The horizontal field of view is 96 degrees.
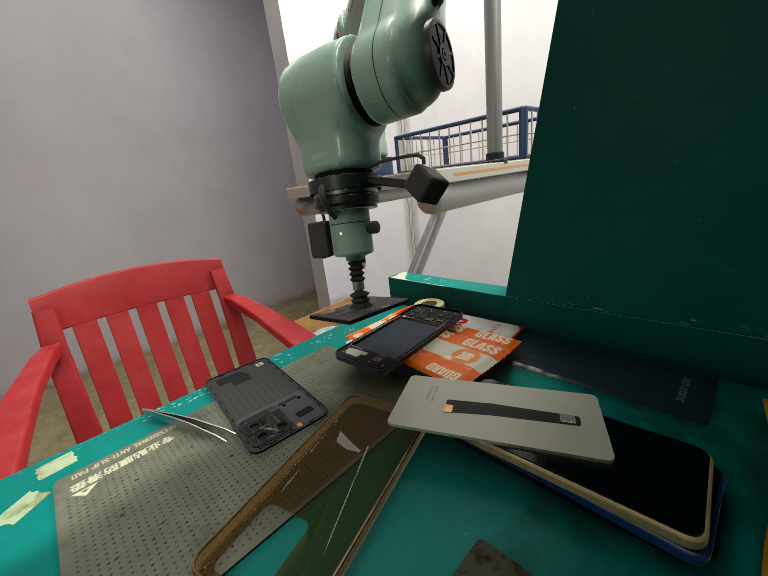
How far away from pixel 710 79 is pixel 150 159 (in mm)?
2793

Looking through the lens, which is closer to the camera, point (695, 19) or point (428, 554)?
point (428, 554)

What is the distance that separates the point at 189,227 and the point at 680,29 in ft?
9.132

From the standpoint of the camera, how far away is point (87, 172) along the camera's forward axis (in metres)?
2.074

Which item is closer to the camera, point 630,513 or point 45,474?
point 630,513

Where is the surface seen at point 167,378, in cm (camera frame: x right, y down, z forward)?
(-59.4, 24.8, 94.2)

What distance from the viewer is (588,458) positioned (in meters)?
0.213

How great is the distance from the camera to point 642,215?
0.314m

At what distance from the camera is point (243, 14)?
8.378 feet

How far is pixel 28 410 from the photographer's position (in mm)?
592

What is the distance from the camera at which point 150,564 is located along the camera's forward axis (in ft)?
0.673

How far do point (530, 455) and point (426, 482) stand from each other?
73 mm

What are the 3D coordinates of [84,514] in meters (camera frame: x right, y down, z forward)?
(-0.214, 0.161, 0.245)

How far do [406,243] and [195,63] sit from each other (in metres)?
1.935

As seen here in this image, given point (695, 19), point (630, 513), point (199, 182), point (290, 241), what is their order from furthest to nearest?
point (290, 241) > point (199, 182) > point (695, 19) > point (630, 513)

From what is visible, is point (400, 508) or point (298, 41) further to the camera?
point (298, 41)

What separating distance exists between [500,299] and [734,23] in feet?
0.989

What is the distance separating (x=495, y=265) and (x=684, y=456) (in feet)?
5.790

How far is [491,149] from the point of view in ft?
2.383

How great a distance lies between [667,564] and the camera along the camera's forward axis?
0.578ft

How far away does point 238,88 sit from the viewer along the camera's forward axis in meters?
2.600

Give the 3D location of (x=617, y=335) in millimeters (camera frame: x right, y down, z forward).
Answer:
(243, 50, 358)

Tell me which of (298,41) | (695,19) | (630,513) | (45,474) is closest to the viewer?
(630,513)
